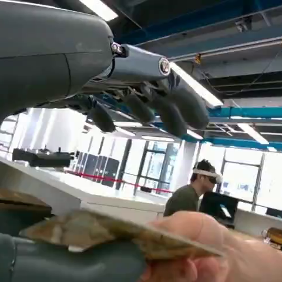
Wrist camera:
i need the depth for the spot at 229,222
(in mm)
2628 millimeters
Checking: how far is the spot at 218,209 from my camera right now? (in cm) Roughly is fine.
265 centimeters
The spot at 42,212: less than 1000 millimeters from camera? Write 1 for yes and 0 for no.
1
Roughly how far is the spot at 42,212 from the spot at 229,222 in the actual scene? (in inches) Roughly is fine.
89 inches
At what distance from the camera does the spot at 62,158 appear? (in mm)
862 millimeters
